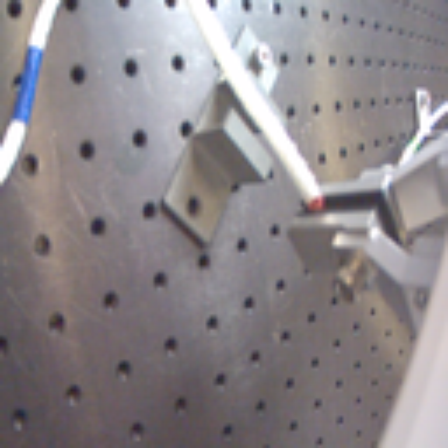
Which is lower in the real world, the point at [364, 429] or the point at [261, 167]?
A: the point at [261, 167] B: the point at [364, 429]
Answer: B
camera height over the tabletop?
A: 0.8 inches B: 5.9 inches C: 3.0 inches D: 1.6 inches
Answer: B
